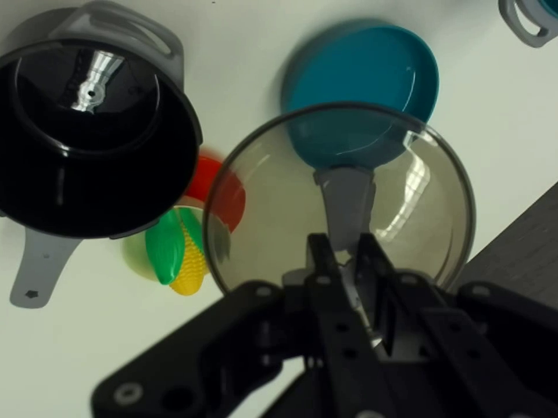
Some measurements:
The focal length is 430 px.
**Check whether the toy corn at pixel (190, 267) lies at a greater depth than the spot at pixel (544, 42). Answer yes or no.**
Yes

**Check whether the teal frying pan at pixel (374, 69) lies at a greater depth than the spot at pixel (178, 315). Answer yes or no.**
No

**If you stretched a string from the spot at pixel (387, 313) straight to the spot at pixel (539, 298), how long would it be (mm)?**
I'd say 686 mm.

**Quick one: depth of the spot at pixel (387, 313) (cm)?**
13 cm from the camera.

